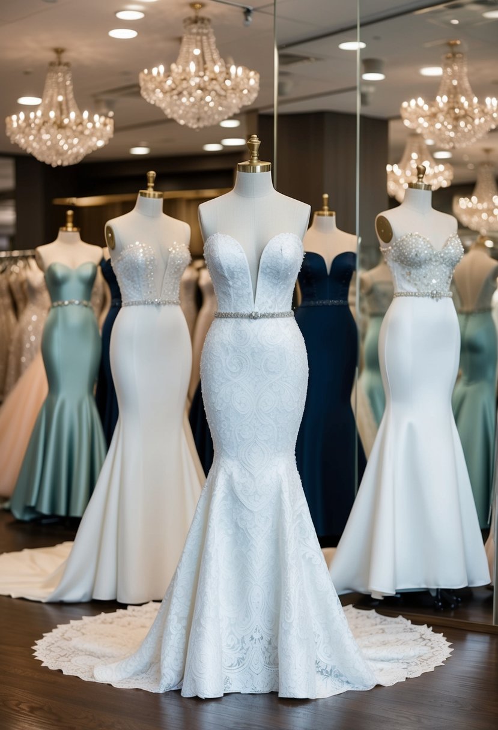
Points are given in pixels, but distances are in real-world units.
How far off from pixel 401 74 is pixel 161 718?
10.1 feet

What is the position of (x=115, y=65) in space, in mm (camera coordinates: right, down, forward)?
(-940, -2115, 6961)

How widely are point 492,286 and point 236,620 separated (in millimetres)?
2246

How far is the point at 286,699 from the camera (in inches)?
124

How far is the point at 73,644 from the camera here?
3.68 metres

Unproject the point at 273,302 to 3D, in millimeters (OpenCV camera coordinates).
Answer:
(84, -213, 3350)

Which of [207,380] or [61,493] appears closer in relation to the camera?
[207,380]

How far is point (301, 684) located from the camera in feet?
10.2

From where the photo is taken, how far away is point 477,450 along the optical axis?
4.59m

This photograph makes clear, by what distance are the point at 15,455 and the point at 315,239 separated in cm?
308

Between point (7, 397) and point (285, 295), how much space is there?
16.7 ft

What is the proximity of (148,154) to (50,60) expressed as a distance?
3.88 ft

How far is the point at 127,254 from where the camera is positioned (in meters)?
4.65

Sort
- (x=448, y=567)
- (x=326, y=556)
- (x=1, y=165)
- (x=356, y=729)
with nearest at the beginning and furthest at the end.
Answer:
(x=356, y=729)
(x=448, y=567)
(x=326, y=556)
(x=1, y=165)

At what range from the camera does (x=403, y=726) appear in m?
2.90

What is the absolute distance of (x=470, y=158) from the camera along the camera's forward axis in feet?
14.9

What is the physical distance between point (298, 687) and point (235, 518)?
1.88 ft

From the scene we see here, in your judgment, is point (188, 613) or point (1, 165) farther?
point (1, 165)

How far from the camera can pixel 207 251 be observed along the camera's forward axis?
3365 millimetres

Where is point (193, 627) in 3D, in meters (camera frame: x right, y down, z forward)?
(-0.17, 0.83, 3.12)

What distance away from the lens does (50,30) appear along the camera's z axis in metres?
6.29

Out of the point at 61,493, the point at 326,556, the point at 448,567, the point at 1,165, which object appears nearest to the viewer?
the point at 448,567
